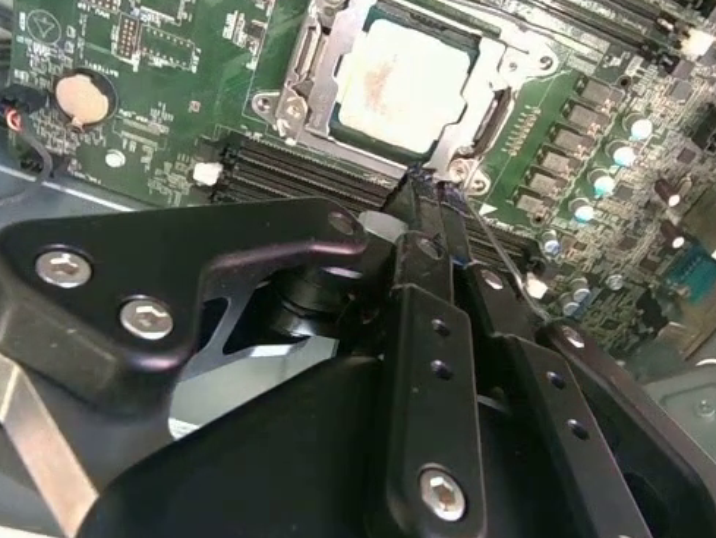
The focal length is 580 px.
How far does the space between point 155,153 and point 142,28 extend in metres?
0.051

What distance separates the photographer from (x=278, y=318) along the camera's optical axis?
0.353 feet

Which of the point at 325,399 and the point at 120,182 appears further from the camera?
the point at 120,182

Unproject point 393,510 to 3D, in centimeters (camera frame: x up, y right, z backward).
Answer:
(-2.4, 0.4, -6.0)

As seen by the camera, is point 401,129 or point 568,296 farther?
point 568,296

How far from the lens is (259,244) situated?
0.094 m

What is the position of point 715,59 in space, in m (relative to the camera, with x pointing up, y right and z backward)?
(0.078, 0.133, -0.205)

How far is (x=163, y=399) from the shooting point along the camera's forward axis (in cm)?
7.2

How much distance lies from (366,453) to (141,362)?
0.028 meters

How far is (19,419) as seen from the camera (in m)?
0.072

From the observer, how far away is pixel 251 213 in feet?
0.327

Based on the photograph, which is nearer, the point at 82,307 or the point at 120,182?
the point at 82,307

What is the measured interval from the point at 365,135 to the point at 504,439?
0.163 metres

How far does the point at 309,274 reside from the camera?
10.5cm

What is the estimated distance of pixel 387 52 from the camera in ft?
0.672

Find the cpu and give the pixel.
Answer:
(401, 82)

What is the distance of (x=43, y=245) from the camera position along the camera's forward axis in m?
0.073

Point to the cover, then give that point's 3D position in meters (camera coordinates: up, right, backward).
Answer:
(303, 66), at (0.074, -0.020, -0.210)

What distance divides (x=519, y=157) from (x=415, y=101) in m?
0.051
